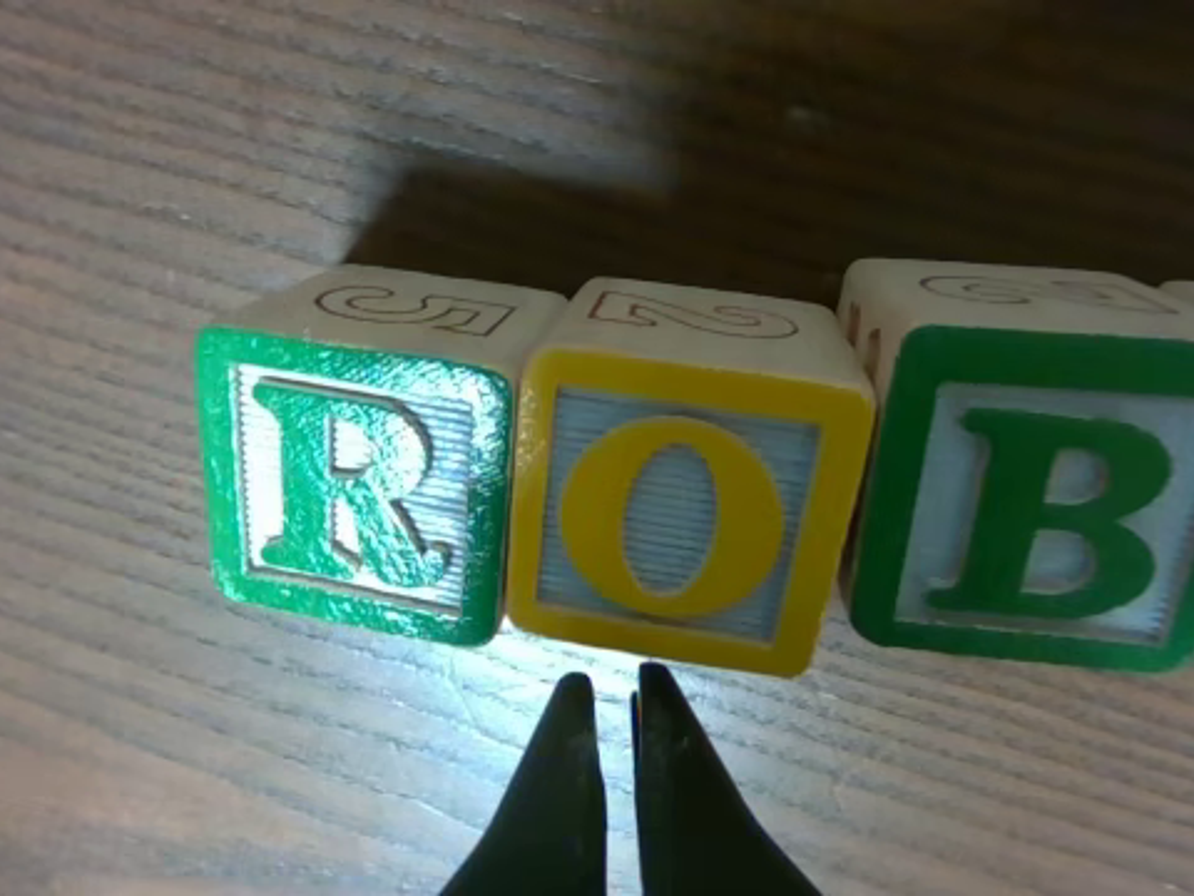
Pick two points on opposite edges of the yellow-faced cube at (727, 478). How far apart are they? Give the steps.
Real span ≈ 2.9 cm
Opposite edges: (517, 448), (851, 497)
Span in the image = √((851 − 517)² + (497 − 448)²) = 338 px
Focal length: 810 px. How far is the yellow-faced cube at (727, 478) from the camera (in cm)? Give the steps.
Depth = focal length × real span ÷ span in the image = 810 × 2.9 ÷ 338 = 6.9 cm
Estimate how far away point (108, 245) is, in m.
0.103
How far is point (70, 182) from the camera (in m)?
0.101
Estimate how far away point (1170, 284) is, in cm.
8.5
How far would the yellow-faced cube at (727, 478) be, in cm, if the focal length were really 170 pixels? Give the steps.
Depth = focal length × real span ÷ span in the image = 170 × 2.9 ÷ 338 = 1.5 cm
